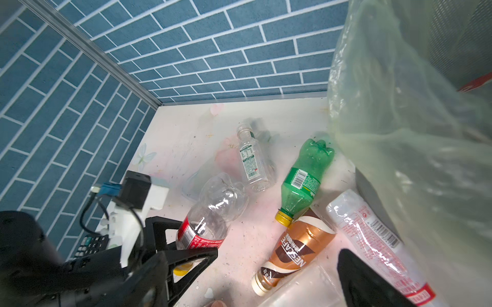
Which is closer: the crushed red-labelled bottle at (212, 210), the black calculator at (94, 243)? crushed red-labelled bottle
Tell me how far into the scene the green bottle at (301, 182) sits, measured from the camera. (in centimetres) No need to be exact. 30
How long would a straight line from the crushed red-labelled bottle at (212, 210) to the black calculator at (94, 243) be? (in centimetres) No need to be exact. 54
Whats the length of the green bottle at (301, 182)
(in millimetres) 161
